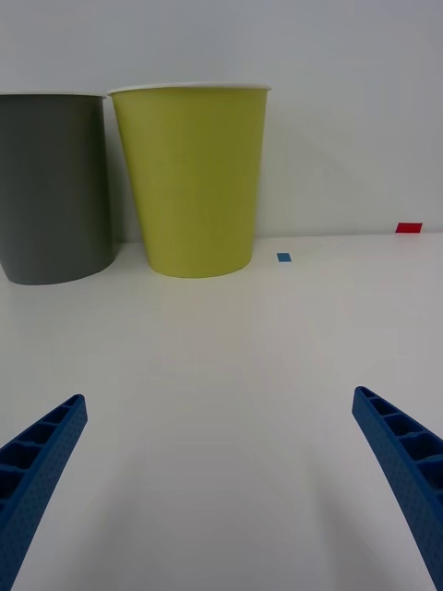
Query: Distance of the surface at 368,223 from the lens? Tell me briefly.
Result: Roughly 25.8 inches.
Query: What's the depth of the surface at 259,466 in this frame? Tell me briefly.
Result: Roughly 8.9 inches from the viewpoint.
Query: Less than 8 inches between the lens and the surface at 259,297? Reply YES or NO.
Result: NO
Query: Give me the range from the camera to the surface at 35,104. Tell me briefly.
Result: Its depth is about 15.4 inches.
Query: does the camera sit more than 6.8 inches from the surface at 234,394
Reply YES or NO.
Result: YES
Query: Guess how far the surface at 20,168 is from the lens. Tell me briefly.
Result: It's 16.5 inches away.
